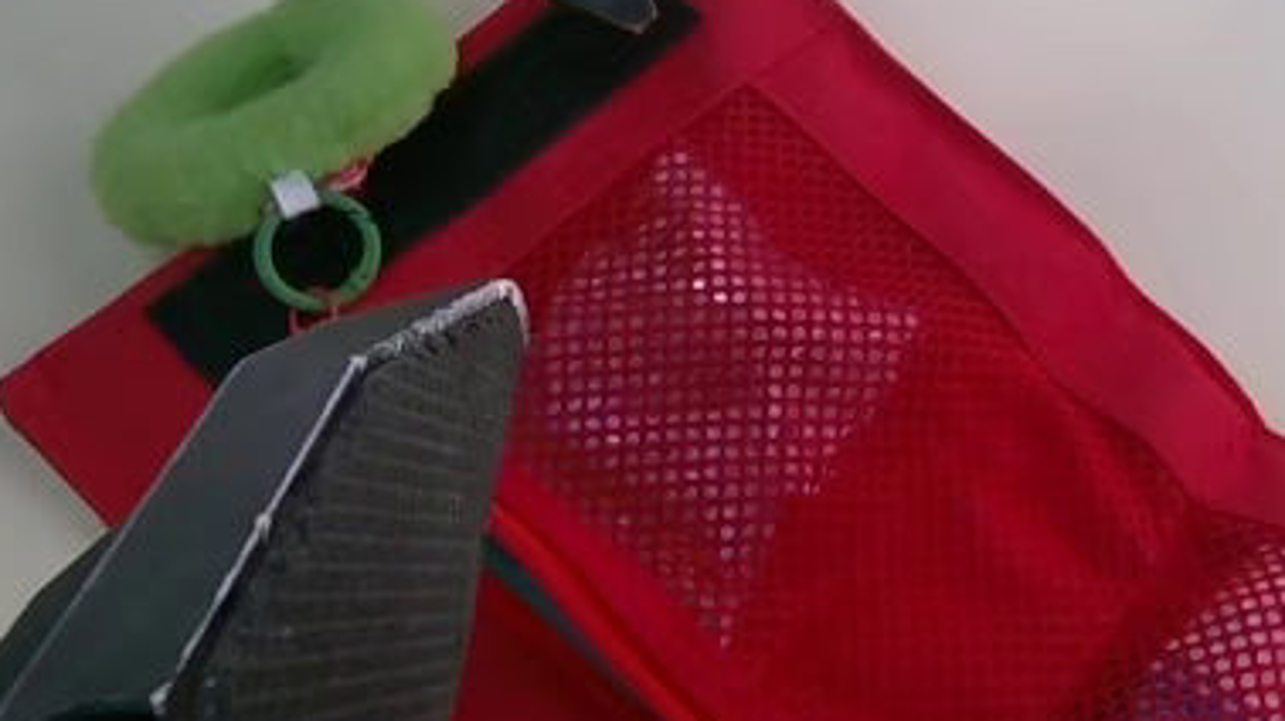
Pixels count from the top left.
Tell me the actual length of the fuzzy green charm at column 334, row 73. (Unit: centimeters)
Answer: Approx. 8.0cm
